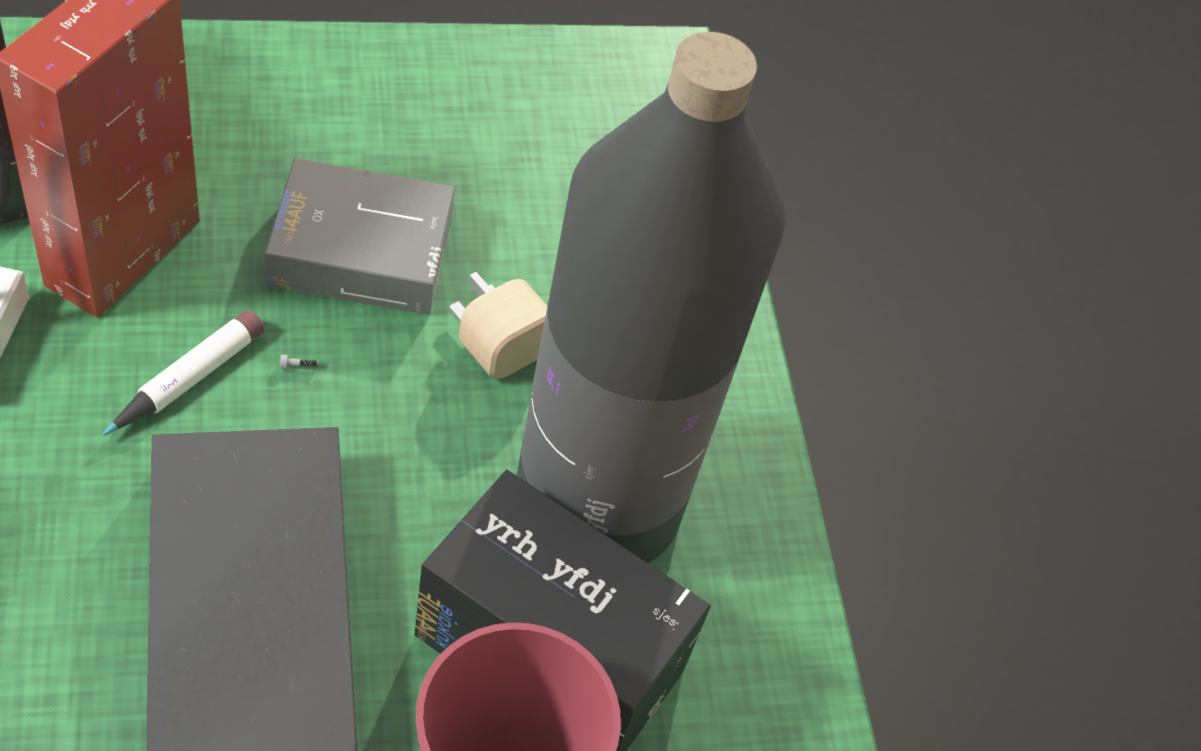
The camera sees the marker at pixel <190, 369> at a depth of 84 cm.
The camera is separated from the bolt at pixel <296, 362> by 86 cm.
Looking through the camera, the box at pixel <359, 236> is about 89 cm away.
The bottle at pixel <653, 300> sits 64 cm from the camera.
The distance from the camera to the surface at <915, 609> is 190 cm.
